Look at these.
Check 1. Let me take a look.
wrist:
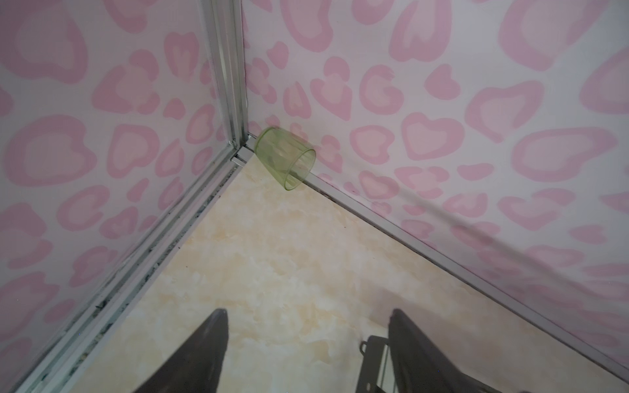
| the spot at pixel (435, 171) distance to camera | 31.9 centimeters |
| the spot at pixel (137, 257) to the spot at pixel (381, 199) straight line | 44.1 centimeters |
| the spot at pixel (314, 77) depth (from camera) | 30.1 centimeters |
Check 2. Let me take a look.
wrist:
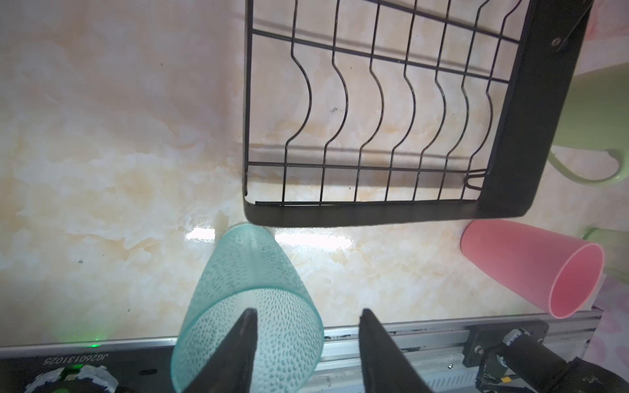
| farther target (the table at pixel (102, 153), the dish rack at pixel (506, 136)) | The dish rack |
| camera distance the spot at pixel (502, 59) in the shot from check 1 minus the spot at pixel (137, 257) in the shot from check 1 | -17.0 centimeters |
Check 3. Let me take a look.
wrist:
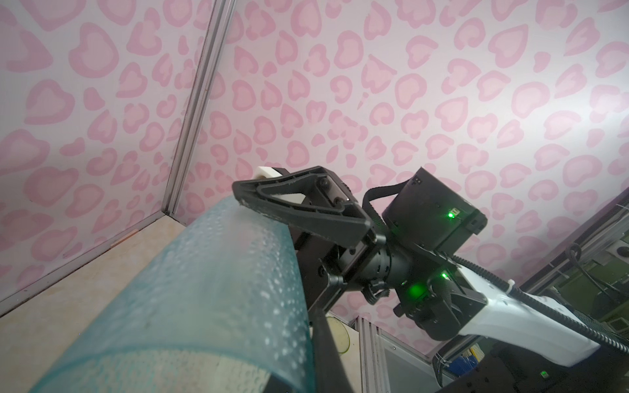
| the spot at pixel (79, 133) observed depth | 37.0 centimeters |
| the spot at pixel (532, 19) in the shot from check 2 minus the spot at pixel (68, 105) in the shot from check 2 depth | 6.1 centimeters |
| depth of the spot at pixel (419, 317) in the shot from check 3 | 21.6 centimeters |
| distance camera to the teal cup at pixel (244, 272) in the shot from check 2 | 12.1 centimeters |
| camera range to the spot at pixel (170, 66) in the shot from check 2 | 17.1 centimeters |
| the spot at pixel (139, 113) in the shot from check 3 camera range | 45.8 centimeters |
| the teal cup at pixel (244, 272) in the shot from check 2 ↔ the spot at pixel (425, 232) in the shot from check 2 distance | 25.1 centimeters |
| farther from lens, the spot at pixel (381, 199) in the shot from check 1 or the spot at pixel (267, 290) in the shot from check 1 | The spot at pixel (381, 199) in the shot from check 1 |
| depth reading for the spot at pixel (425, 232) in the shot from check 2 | 28.6 centimeters |
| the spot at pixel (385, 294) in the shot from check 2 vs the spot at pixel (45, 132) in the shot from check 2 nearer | The spot at pixel (45, 132) in the shot from check 2 |
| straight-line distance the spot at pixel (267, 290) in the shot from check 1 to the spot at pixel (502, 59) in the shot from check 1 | 38.2 centimeters |
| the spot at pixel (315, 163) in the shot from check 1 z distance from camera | 43.9 centimeters |
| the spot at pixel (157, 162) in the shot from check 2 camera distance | 18.3 centimeters |
